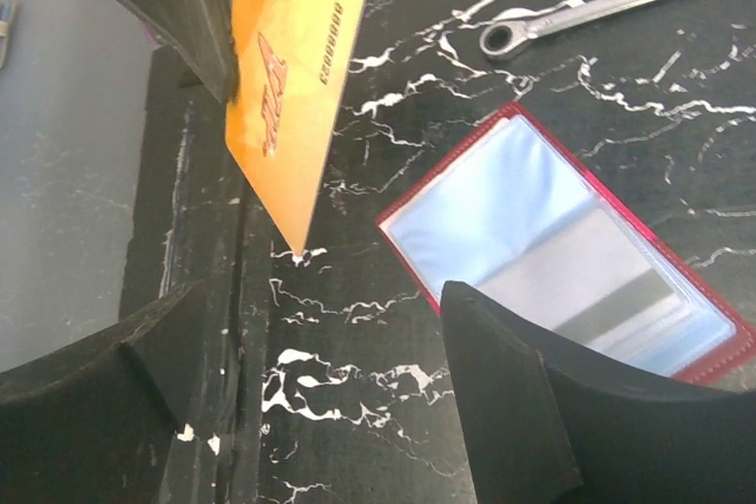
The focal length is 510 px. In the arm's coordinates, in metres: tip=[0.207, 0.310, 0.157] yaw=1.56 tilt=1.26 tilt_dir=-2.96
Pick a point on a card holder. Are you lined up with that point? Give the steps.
Card holder: pixel (511, 226)
Going straight down, the gripper lands at: (465, 339)
Offset right in the image ≈ 0.032 m
Offset up in the image ≈ 0.052 m
Image right, in the arm's axes = (cos(yaw), sin(yaw)) = (cos(1.56), sin(1.56)) = (0.011, 1.000)
Image up, in the arm's axes = (-sin(yaw), cos(yaw)) = (-1.000, 0.011)
Move = offset right * image right + offset up * image up = 0.032 * (0.011, 1.000) + 0.052 * (-1.000, 0.011) = (-0.052, 0.033) m
Target = tip + move = (0.207, 0.310) + (-0.052, 0.033) = (0.155, 0.343) m
Length of the move = sqrt((-0.052)^2 + 0.033^2) = 0.062 m
Lined up (within 0.02 m)? 0.062 >= 0.02, so no
